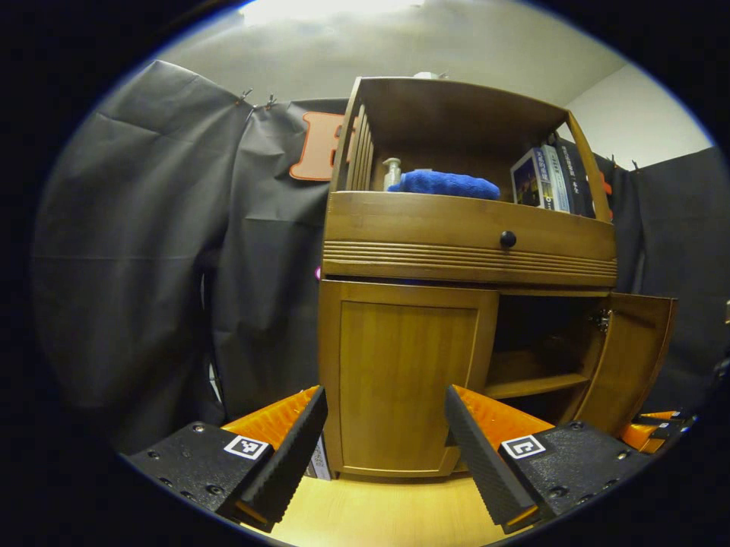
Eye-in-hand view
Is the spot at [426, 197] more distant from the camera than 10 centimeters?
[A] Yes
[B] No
[A]
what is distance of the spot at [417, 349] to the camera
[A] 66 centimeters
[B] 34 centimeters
[B]
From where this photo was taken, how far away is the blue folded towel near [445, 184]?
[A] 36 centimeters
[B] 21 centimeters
[A]
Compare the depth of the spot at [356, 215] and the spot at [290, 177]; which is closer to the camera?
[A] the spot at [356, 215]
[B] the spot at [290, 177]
[A]
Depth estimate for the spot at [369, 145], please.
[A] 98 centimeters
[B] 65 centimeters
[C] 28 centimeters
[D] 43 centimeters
[B]
